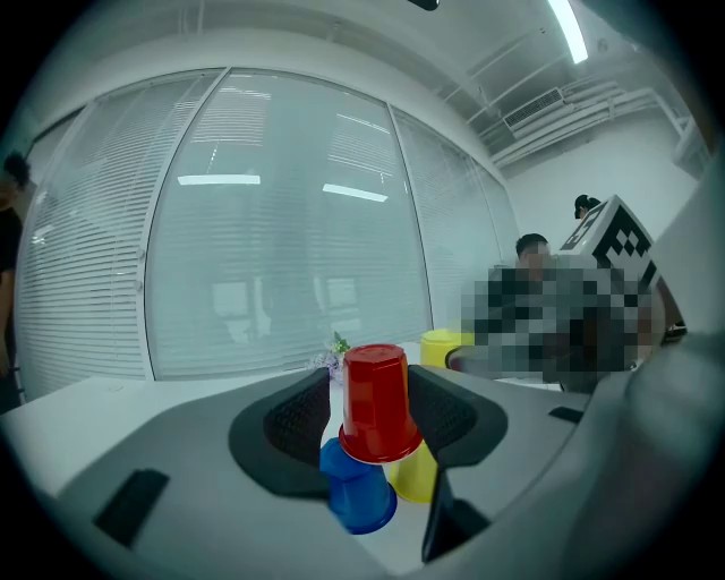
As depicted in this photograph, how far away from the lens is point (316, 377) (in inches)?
3.04

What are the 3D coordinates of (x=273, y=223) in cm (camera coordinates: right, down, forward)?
(-29.6, -20.1, 49.9)

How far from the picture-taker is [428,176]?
37.22 inches

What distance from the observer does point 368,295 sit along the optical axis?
63.7 cm

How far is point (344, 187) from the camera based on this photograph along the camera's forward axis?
64.0cm

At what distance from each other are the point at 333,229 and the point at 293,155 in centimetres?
34.9

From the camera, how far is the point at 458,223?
1.018 m

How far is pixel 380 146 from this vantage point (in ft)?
2.524

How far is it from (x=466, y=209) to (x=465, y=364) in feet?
4.502

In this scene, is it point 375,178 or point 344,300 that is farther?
point 375,178

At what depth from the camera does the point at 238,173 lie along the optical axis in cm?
44.8

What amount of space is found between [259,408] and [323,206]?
64.7cm

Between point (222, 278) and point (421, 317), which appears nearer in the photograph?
point (222, 278)

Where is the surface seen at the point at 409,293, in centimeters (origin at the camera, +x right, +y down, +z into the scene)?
(19.4, 3.6, 73.2)

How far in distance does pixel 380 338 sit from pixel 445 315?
0.411m

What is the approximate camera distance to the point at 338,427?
0.222m

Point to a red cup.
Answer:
(375, 397)
